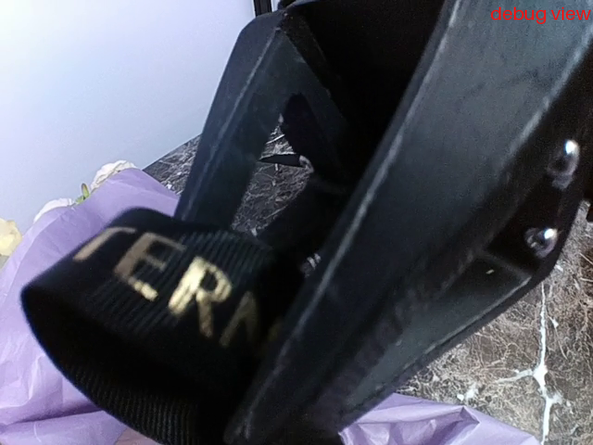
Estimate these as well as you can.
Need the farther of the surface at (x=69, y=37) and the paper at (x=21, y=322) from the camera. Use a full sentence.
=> For the surface at (x=69, y=37) versus the paper at (x=21, y=322), the deeper object is the surface at (x=69, y=37).
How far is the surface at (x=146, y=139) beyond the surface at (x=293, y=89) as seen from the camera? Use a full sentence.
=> Along the viewing axis, the surface at (x=146, y=139) lies beyond the surface at (x=293, y=89) by 455 millimetres.
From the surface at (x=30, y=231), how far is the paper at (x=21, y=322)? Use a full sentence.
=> The distance from the surface at (x=30, y=231) to the paper at (x=21, y=322) is 69 millimetres.
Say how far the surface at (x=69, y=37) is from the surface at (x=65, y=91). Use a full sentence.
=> The distance separating the surface at (x=69, y=37) and the surface at (x=65, y=91) is roughly 86 millimetres.
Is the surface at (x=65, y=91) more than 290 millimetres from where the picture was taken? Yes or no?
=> yes
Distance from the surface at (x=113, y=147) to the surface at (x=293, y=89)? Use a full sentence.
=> The estimated distance from the surface at (x=113, y=147) to the surface at (x=293, y=89) is 511 millimetres.
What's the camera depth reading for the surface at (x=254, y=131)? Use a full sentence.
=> Measured from the camera, the surface at (x=254, y=131) is 66 millimetres away.
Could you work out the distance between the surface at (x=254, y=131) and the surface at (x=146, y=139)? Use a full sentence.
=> A string stretched from the surface at (x=254, y=131) to the surface at (x=146, y=139) would measure 538 millimetres.
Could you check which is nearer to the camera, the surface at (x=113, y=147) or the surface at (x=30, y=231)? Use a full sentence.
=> Of the surface at (x=113, y=147) and the surface at (x=30, y=231), the lower depth value goes to the surface at (x=30, y=231).
